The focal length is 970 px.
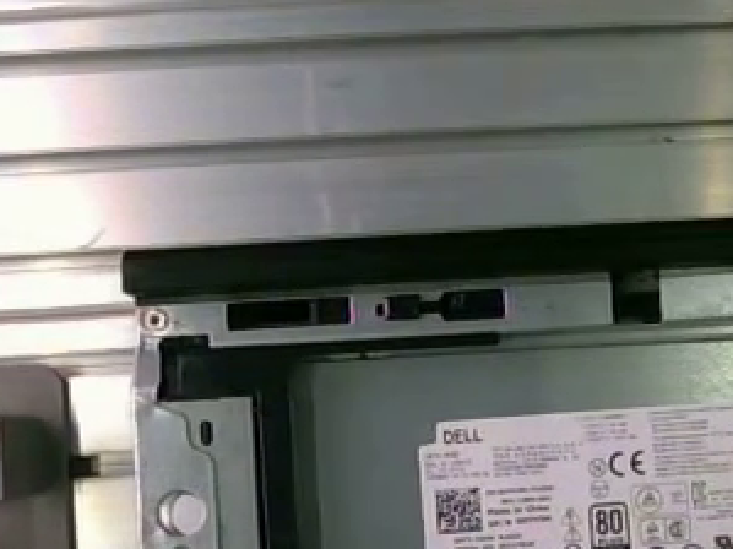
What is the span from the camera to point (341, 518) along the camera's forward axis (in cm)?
21.5

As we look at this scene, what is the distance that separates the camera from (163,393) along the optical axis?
0.684 ft

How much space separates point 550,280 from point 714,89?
0.223 m

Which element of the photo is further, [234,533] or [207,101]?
[207,101]

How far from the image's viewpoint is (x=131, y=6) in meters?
0.403

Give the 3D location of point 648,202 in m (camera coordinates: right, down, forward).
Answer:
(0.112, -0.028, 0.390)

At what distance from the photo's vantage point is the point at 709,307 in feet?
0.700

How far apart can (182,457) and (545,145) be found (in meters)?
0.238

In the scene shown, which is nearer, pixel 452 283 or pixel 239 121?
pixel 452 283

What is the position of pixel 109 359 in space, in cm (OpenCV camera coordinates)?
(-10.1, 3.4, 38.0)

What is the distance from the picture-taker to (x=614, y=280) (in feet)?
0.704

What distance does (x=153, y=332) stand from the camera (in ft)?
0.696

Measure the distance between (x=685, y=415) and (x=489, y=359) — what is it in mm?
47

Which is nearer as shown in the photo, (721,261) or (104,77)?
(721,261)

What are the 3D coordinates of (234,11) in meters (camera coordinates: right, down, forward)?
(-0.053, -0.104, 0.403)

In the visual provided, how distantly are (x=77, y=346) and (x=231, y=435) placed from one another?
0.639 feet

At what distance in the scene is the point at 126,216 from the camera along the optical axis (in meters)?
0.389

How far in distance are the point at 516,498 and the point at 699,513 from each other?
0.043m

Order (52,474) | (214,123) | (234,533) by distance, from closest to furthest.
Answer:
(234,533)
(52,474)
(214,123)

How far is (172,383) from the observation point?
0.209 m

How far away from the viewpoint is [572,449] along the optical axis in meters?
0.217

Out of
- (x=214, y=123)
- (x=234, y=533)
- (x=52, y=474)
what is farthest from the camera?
(x=214, y=123)

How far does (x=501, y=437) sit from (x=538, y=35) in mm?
230
